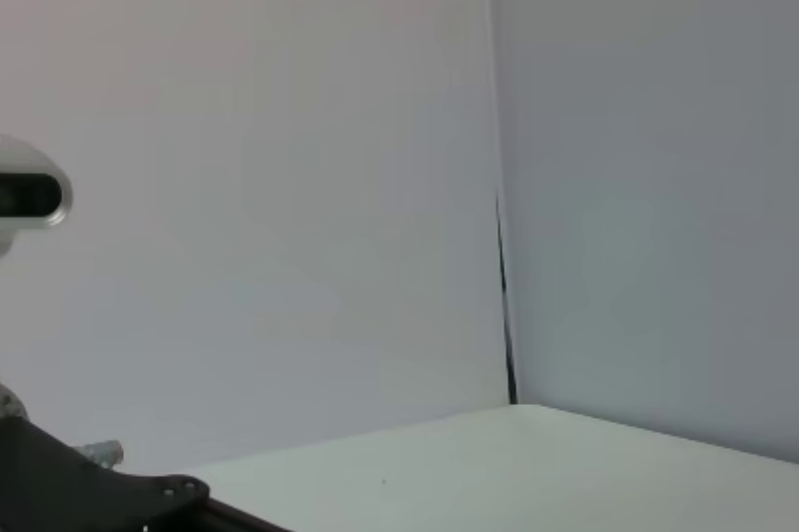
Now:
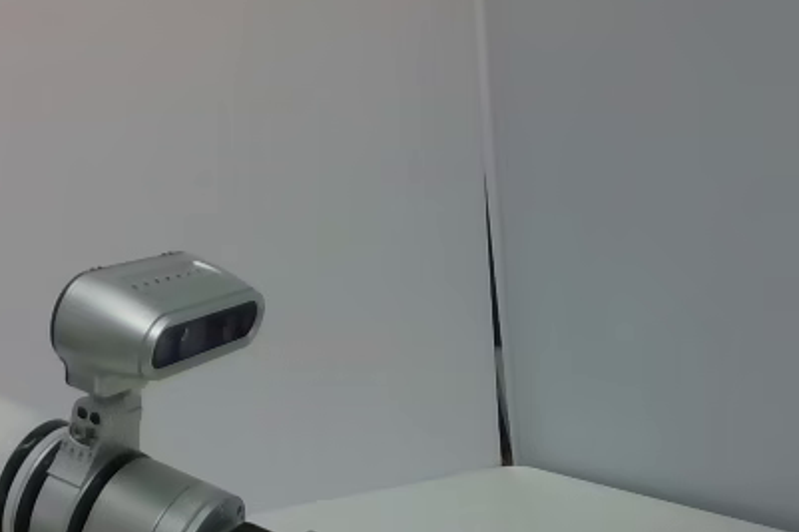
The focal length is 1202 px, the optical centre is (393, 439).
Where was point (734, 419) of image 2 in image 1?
[744, 352]
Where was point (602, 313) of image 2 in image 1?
[611, 247]
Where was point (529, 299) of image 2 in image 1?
[536, 235]
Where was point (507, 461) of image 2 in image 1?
[513, 400]
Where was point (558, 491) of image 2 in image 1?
[566, 428]
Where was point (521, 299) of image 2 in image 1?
[528, 235]
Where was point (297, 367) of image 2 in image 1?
[303, 306]
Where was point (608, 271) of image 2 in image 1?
[617, 204]
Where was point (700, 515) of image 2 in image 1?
[709, 449]
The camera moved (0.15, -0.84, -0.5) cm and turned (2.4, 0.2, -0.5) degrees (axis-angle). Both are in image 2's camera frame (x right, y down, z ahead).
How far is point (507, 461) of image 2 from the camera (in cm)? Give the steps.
In image 1: (513, 400)
Lens distortion: small
With the camera's turn undone = (513, 400) rotated by (-2.4, -0.2, 0.5) degrees = (509, 451)
Parallax in y = 451 − 461 = -10 px
Pixels from centre = 451 − 439 = 12 px
Depth = (focal length × move down − pixels from centre × move ahead) / parallax = (1202 × (-0.84) − 12 × (-0.5)) / (-10) = (-1009.68 − (-6)) / (-10) = -1003.68 / (-10) = 100.4 cm
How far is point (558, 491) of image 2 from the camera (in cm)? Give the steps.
In image 1: (566, 428)
Lens distortion: small
With the camera's turn undone = (566, 428) rotated by (-2.4, -0.2, 0.5) degrees = (562, 480)
Parallax in y = 480 − 491 = -11 px
Pixels from centre = 480 − 439 = 41 px
Depth = (focal length × move down − pixels from centre × move ahead) / parallax = (1202 × (-0.84) − 41 × (-0.5)) / (-11) = (-1009.68 − (-20.5)) / (-11) = -989.18 / (-11) = 89.9 cm
